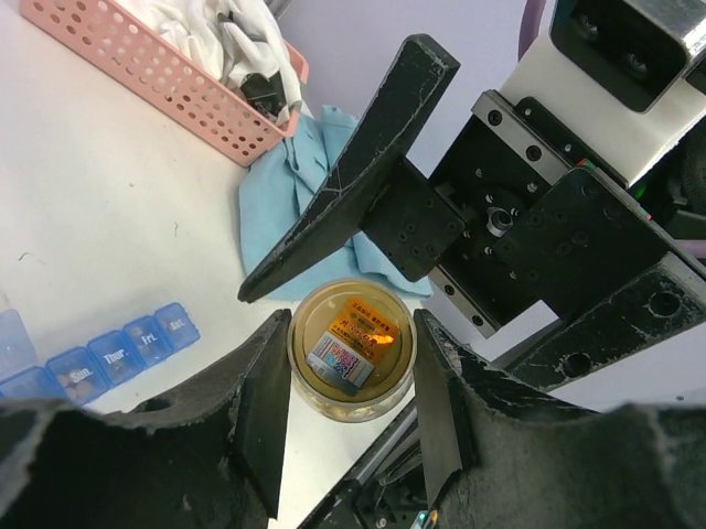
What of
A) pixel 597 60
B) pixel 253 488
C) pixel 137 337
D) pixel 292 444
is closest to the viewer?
pixel 253 488

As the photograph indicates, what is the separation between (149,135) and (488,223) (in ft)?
1.373

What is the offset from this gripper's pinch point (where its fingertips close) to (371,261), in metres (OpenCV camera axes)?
(0.018, -0.022, 0.463)

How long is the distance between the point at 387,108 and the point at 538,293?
0.092 meters

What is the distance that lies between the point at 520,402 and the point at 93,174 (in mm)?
439

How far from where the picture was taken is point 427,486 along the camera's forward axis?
12.0 centimetres

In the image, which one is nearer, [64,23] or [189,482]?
[189,482]

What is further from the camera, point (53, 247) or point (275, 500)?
point (53, 247)

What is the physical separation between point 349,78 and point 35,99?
0.508 meters

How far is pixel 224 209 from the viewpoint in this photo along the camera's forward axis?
0.497 meters

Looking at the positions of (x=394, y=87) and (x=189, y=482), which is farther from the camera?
(x=394, y=87)

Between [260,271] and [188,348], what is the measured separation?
0.843 ft

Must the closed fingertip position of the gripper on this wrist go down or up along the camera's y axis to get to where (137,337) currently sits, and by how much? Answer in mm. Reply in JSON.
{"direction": "down", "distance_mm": 39}

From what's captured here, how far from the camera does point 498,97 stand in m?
0.160

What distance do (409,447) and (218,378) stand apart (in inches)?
17.48

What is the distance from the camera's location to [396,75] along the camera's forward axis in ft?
0.509

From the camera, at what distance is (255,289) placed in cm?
17.2

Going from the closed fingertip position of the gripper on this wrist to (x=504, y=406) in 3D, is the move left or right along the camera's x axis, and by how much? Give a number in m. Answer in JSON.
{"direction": "right", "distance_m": 0.026}

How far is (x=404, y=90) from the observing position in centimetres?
15.5

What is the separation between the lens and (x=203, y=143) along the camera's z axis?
0.522m

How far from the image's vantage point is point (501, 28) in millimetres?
628

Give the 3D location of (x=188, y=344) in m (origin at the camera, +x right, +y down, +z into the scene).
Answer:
(-0.146, 0.069, 0.365)

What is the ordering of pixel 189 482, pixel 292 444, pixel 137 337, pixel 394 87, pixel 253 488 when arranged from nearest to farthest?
pixel 189 482, pixel 253 488, pixel 394 87, pixel 137 337, pixel 292 444

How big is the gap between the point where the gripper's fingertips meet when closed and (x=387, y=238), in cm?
7.1

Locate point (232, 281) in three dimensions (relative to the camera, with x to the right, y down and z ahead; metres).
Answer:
(-0.136, 0.019, 0.458)

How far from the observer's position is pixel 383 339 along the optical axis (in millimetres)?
130

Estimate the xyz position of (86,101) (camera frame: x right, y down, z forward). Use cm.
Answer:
(-27.5, -16.3, 42.9)
